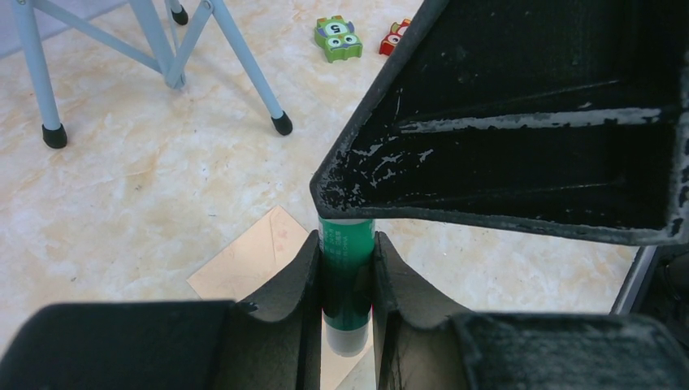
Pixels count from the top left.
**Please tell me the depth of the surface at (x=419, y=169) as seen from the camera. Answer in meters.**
0.083

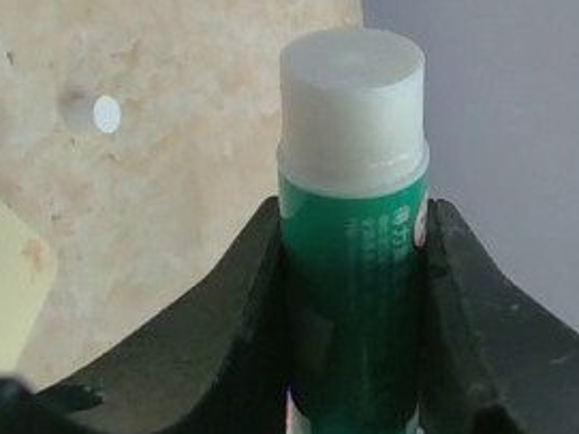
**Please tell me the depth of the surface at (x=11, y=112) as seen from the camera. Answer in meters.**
0.454

